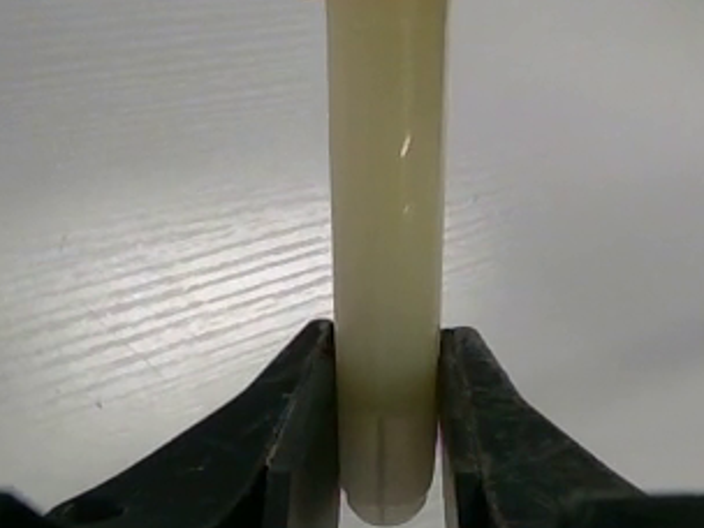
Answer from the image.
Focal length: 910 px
whats closer to the camera the spot at 93,459 or the spot at 357,114
the spot at 357,114
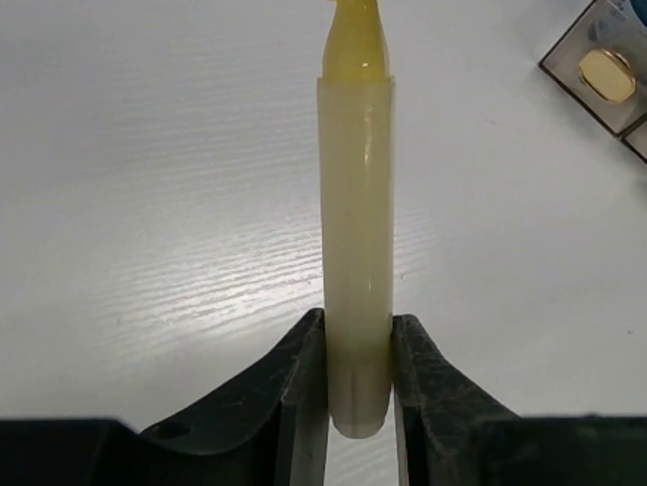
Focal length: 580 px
whats closer to the camera the spot at 40,114 or the spot at 462,3
the spot at 40,114
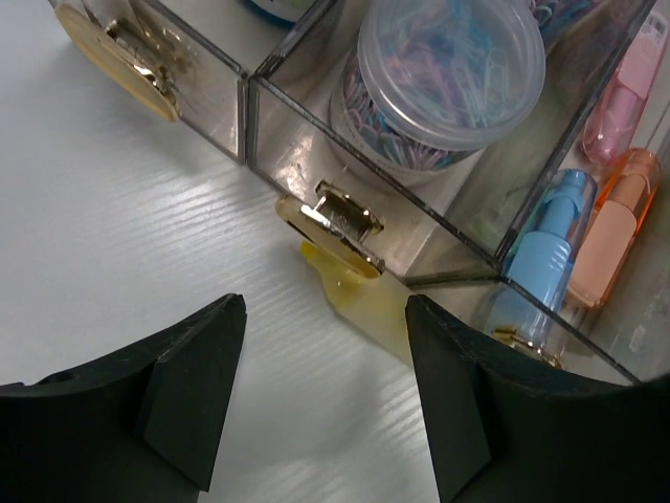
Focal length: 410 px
whats closer to the camera the spot at 339,390 or the spot at 510,383
the spot at 510,383
